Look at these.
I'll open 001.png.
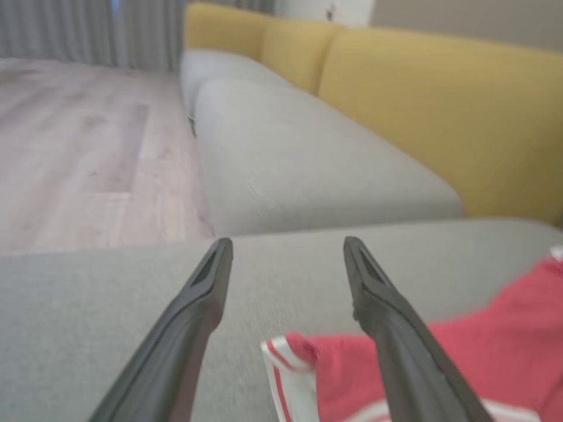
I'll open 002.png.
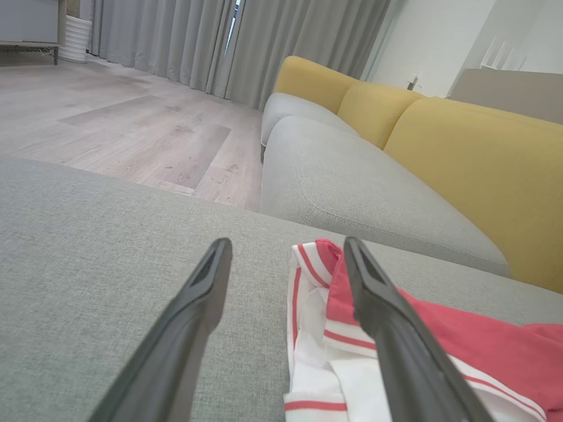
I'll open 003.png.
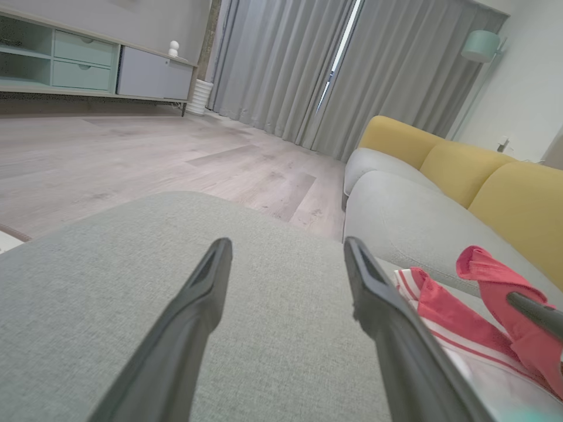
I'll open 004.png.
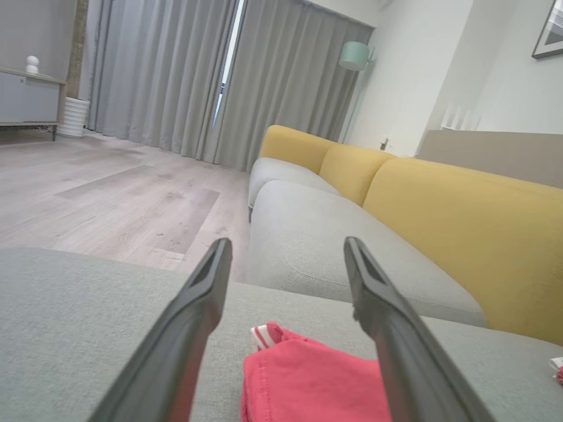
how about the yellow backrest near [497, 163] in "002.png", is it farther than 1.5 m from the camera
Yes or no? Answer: no
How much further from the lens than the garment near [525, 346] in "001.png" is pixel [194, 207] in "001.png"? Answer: 0.802 m
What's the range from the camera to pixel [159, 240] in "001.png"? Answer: 0.860 m
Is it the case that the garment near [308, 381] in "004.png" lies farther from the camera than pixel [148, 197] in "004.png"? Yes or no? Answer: no
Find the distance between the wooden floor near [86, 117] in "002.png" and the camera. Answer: 1.473 m
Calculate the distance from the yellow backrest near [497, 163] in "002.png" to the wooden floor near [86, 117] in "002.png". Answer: 1.792 m
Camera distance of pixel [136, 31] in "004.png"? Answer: 3.163 m
